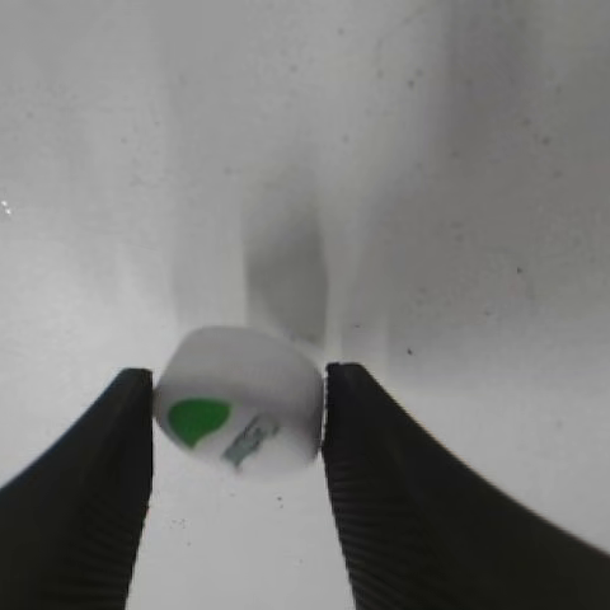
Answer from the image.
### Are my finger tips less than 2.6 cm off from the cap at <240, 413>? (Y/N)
Y

